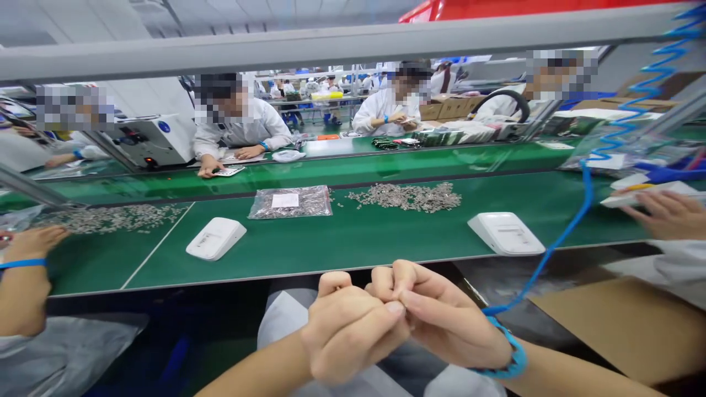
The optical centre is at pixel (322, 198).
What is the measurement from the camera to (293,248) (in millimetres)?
619

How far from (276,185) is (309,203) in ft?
3.592

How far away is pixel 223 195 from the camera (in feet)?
4.218

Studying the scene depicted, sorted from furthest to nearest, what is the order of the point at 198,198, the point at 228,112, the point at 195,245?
the point at 198,198 > the point at 228,112 > the point at 195,245

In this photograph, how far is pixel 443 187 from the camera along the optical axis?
0.557 meters

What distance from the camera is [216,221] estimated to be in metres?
0.466

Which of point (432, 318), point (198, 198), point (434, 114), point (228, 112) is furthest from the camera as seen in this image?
point (434, 114)

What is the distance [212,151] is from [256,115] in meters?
0.357

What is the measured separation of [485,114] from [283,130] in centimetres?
135.3

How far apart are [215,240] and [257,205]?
0.179 m

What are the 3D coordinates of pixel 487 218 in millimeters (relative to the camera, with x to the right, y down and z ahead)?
(401, 63, 422)

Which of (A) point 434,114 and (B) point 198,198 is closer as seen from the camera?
(B) point 198,198

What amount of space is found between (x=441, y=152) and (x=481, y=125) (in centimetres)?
25.6

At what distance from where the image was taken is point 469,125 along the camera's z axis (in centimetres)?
98.1

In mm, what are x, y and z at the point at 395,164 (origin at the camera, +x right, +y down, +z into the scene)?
(562, -356, 1349)

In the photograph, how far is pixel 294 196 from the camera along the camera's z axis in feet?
1.843

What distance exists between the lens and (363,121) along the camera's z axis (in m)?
1.158

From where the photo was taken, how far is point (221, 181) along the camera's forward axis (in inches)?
36.19

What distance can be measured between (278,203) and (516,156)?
1.497 metres

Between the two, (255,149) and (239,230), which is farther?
(255,149)

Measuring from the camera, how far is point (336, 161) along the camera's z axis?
1296mm

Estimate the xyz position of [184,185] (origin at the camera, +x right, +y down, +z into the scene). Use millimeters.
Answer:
(-749, -101, 935)

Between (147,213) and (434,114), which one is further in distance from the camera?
(434,114)
